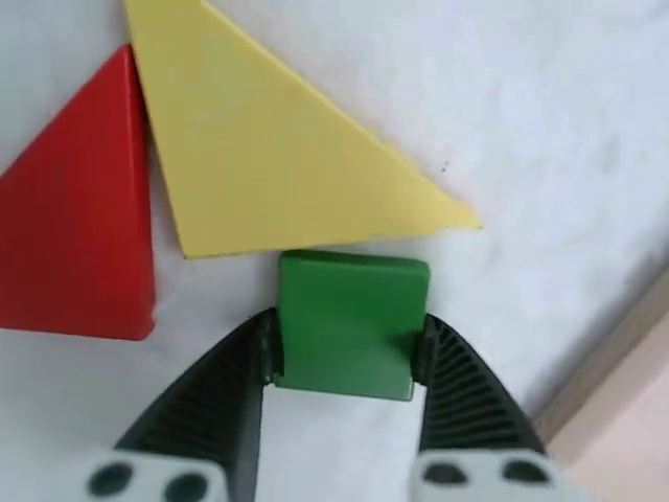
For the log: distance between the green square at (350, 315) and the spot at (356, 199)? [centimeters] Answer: About 3.0 centimeters.
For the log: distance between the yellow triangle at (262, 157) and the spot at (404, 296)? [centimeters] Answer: About 4.8 centimeters.
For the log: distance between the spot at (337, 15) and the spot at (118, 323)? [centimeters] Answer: About 9.0 centimeters.
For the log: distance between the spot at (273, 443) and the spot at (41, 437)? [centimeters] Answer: About 7.1 centimeters.
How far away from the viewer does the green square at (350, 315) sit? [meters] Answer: 0.118 meters, roughly.
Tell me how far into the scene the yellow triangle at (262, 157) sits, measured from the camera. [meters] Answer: Maybe 0.105 meters.
